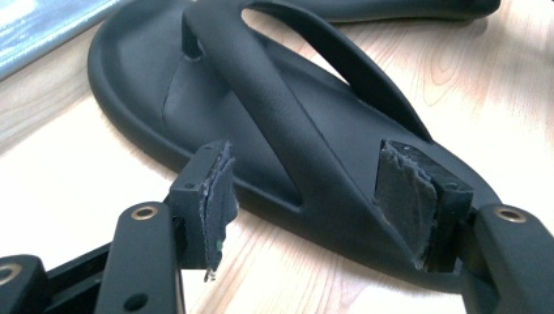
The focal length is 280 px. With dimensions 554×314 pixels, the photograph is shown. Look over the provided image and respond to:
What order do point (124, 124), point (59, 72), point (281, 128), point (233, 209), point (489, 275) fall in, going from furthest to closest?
1. point (59, 72)
2. point (124, 124)
3. point (281, 128)
4. point (233, 209)
5. point (489, 275)

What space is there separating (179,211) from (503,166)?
0.839ft

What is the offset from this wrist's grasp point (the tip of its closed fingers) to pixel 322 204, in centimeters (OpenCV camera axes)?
(1.2, 1.7, 2.4)

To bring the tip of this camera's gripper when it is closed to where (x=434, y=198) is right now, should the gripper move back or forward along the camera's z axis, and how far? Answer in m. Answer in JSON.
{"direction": "back", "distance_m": 0.038}

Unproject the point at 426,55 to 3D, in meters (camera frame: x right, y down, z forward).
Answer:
(0.141, -0.094, 0.263)

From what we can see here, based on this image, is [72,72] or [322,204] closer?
[322,204]

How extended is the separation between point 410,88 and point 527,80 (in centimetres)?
14.6

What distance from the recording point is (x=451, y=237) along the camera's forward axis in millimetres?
75

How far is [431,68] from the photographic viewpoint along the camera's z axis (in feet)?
0.841

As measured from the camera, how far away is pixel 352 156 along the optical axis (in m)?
0.171

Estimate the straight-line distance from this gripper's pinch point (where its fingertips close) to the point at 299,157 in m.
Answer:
0.021

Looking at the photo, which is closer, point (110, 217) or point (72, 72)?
point (110, 217)

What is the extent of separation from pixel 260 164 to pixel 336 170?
0.130ft

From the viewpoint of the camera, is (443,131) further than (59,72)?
Yes

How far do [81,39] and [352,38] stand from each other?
0.209 meters

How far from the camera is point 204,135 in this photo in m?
0.156

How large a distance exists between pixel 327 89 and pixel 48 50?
17.9 centimetres

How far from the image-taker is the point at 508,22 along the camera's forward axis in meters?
0.324

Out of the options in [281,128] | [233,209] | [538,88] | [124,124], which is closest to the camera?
[233,209]

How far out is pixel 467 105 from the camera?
24.5 cm

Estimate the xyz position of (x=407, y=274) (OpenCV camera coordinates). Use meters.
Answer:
(0.067, 0.060, 0.143)

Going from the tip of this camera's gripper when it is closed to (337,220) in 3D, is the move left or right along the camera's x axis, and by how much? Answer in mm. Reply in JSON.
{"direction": "right", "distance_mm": 20}

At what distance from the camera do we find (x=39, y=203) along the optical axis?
142 mm

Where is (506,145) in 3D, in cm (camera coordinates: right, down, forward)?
(19.3, -0.9, 23.4)

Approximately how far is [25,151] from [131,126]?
0.190 ft

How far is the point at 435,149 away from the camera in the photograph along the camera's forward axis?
0.184 m

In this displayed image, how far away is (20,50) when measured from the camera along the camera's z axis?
6.68 inches
